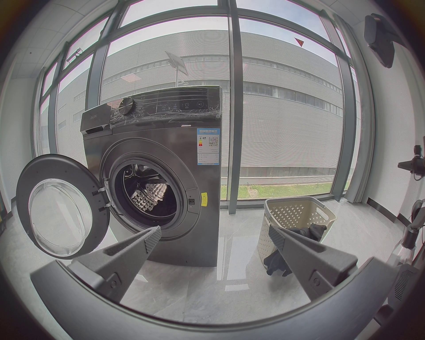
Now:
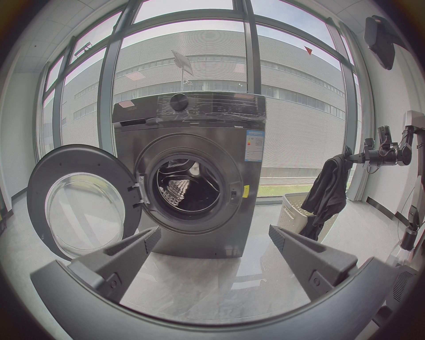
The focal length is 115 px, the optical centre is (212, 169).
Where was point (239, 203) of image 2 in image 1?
[199, 211]
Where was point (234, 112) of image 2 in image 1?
[180, 110]
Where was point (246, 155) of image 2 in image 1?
[199, 158]
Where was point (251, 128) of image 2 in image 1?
[203, 125]
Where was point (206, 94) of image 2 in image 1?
[152, 93]
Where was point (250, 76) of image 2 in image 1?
[232, 73]
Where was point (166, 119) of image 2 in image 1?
[117, 124]
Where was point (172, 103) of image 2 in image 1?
[121, 108]
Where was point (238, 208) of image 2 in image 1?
[199, 216]
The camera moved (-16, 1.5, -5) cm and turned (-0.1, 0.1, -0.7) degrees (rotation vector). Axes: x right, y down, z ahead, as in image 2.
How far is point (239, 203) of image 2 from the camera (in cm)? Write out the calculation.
Match in image 1: (199, 211)
Lens distortion: small
With the camera's turn undone = (199, 211) rotated by (0.1, -0.1, 0.7) degrees = (198, 211)
Parallax in x = 198 - 239 = -41 px
Pixels from centre = 198 - 212 = -14 px
Depth = (focal length * move right - pixels from centre * move ahead) / parallax = (115 * (-16) - (-14) * (-5)) / (-41) = (-1840 - 70) / (-41) = -1910 / (-41) = 46.6 cm
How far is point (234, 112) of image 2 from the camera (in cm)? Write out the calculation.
Match in image 1: (180, 110)
Lens distortion: too large to triangulate
Estimated depth: about 34.4 cm
